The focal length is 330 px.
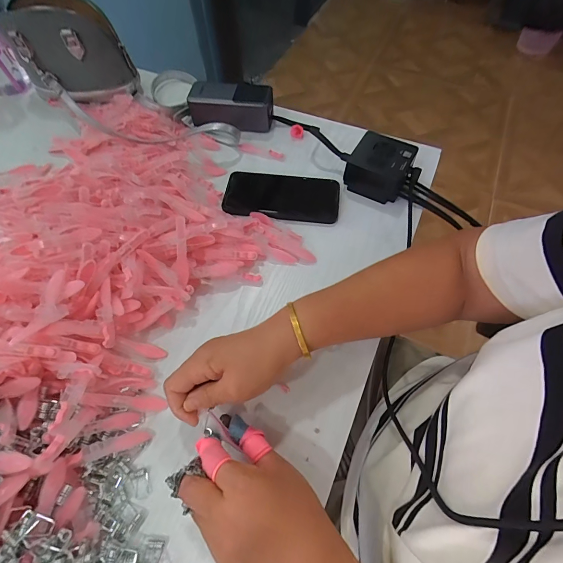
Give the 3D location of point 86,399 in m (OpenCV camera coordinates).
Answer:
(-0.185, 0.112, 0.309)

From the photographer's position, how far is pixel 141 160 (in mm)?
474

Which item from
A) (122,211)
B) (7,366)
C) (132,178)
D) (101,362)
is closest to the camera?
(7,366)

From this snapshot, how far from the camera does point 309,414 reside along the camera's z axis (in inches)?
12.89

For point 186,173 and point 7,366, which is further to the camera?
point 186,173

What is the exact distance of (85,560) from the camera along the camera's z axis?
0.258 meters

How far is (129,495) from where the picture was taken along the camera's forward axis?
295 mm

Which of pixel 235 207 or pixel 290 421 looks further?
pixel 235 207

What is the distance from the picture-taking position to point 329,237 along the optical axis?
0.432 m

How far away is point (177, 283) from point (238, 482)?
20.8cm

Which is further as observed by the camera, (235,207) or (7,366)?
(235,207)

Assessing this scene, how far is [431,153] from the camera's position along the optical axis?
529 mm

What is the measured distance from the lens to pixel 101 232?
36.4cm

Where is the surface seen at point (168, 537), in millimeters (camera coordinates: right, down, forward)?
(-97, 219, 280)

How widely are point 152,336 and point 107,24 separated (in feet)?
1.635

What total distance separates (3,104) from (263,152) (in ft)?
1.632

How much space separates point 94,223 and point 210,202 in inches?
5.83

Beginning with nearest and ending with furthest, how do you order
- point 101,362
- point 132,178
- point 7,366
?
point 7,366
point 101,362
point 132,178

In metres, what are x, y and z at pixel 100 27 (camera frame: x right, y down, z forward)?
(-0.279, -0.392, 0.504)

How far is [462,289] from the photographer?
30.2 cm

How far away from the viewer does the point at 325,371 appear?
13.64 inches

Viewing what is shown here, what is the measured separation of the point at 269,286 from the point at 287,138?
0.276m

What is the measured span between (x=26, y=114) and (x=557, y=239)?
0.769 metres
